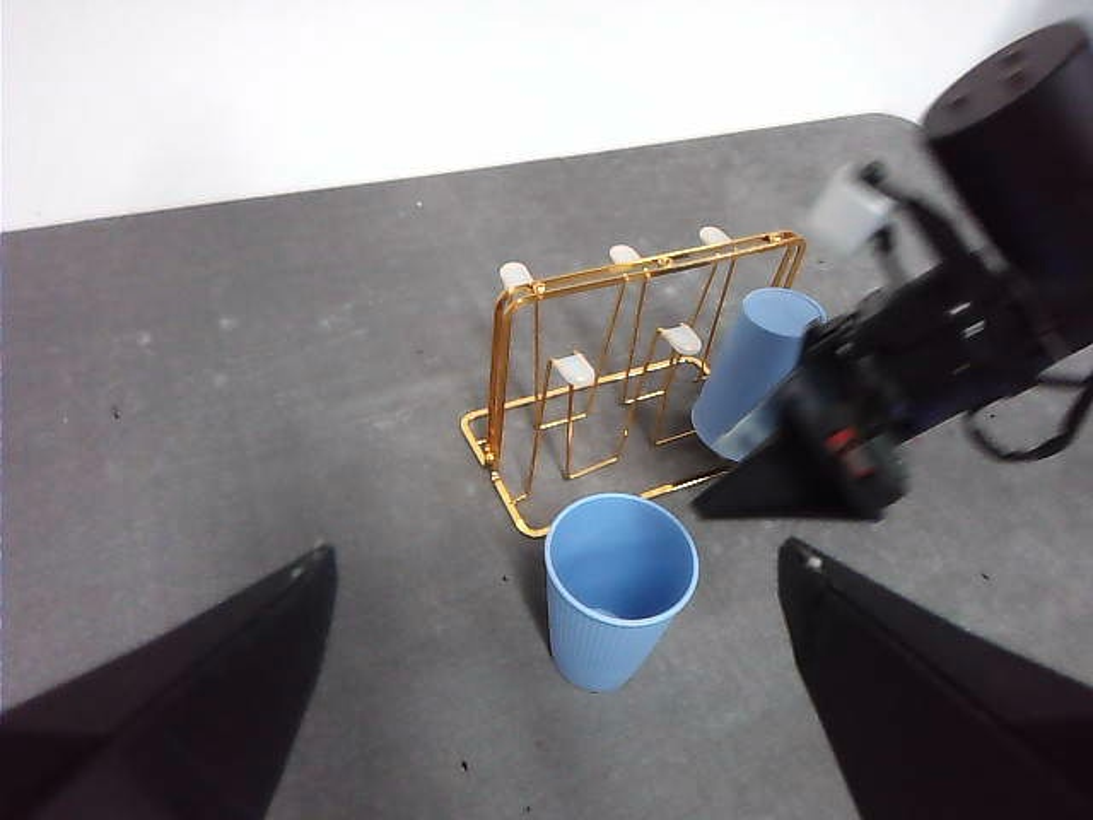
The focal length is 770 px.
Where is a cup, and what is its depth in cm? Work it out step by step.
Pixel: (620, 554)
Edges: (621, 494), (621, 684)
Size in the image = 684 - 494 = 190 px
Physical size ≈ 11.4 cm
Distance from the camera = focal length · physical size / size in the image = 770 · 11.4 / 190 = 46.2 cm
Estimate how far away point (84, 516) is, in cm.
52.3
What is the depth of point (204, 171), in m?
0.763
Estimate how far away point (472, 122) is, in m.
0.848
